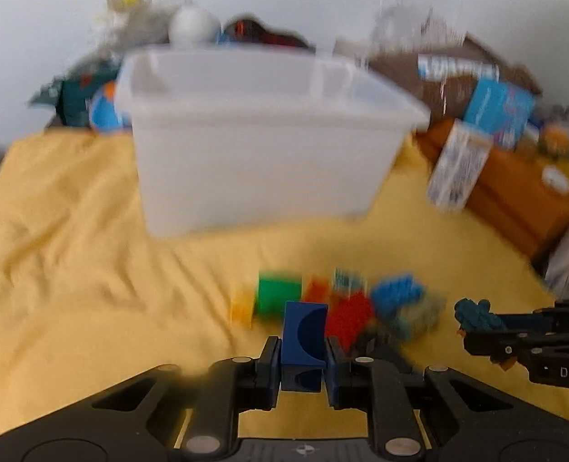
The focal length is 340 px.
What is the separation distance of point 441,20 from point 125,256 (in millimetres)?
807

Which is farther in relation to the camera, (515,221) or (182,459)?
(515,221)

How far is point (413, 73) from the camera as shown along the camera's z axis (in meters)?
0.511

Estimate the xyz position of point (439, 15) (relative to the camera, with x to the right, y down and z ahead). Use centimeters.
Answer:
(37.8, -56.4, 66.5)

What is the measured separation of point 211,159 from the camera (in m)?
0.250

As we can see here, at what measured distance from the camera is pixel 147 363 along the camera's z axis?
19.3 centimetres

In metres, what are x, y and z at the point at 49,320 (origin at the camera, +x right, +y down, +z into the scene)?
(-0.168, 0.058, 0.191)

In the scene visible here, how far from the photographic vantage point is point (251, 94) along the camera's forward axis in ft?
1.257

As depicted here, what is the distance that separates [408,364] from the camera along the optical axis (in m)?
0.205

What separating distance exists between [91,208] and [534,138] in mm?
624

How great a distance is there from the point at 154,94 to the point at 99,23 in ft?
0.860

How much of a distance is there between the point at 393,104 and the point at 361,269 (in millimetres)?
176

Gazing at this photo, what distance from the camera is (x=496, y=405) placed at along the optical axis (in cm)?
6.4

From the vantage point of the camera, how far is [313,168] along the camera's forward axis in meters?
0.293

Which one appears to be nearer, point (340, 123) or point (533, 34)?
point (340, 123)

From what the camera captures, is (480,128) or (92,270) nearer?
(92,270)

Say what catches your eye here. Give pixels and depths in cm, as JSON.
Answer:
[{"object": "white bin", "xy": [257, 164], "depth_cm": 26.9}, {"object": "yellow cloth", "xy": [76, 264], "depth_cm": 24.0}, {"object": "blue block", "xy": [305, 339], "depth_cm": 13.4}]

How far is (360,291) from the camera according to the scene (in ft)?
0.823
